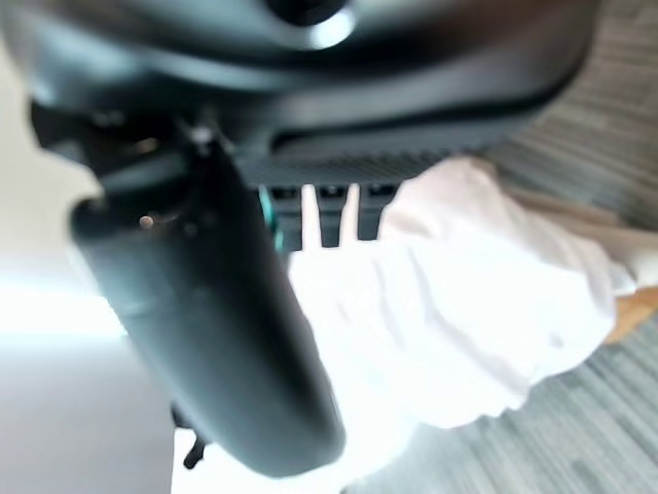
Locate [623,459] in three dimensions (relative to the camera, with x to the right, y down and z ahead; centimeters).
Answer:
(59.0, 40.4, 60.6)

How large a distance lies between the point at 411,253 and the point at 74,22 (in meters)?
0.287

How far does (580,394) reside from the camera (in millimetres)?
700

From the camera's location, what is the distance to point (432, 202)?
310 millimetres

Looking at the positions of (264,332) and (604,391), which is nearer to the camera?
(264,332)

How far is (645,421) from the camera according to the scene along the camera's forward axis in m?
0.586

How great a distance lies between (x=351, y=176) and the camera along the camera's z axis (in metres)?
0.079

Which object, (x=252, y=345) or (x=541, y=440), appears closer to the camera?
(x=252, y=345)

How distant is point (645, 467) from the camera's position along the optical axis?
57.0 cm

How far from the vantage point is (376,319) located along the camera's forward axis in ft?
1.048

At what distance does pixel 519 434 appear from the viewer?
2.684 feet

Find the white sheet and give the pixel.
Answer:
(462, 297)

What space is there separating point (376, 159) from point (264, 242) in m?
0.030

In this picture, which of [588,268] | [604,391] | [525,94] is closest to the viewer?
[525,94]

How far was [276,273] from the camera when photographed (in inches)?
2.59

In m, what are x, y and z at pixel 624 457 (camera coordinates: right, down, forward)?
(0.590, 0.399, 0.605)

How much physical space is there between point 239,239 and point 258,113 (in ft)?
0.074

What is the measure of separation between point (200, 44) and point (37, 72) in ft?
0.093
